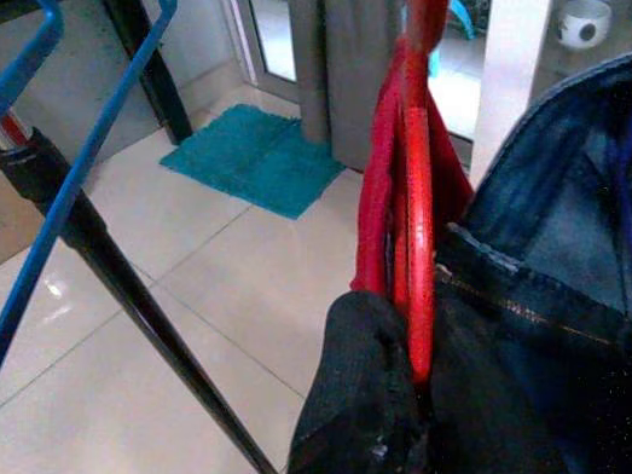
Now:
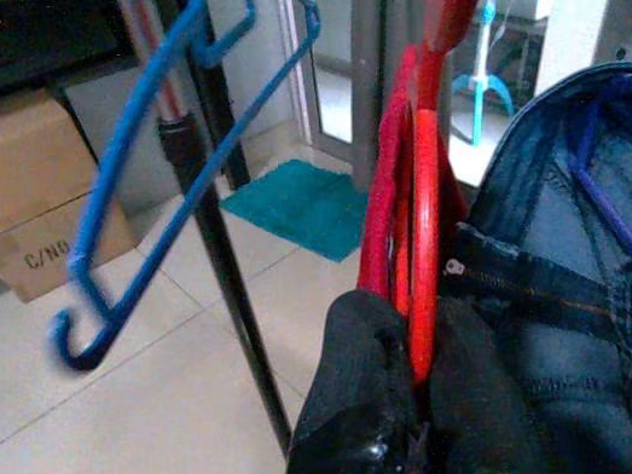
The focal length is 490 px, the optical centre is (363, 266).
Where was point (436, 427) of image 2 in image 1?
on the gripper
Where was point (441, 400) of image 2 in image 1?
on the gripper
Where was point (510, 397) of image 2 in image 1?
on the gripper
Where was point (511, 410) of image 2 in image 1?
on the gripper
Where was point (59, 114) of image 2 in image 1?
out of view
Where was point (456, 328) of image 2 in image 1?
on the gripper
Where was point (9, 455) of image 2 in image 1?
out of view
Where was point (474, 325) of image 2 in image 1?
on the gripper
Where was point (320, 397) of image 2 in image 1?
on the gripper
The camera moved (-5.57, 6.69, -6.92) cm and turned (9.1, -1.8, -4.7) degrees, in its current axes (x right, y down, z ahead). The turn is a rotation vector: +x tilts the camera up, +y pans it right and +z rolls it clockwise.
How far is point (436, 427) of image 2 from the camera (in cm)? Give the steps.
Match in image 1: it moves with the camera, so can't triangulate
Estimated depth ≈ 6.5 cm
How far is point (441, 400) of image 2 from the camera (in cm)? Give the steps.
Match in image 1: it moves with the camera, so can't triangulate
Estimated depth ≈ 6.7 cm
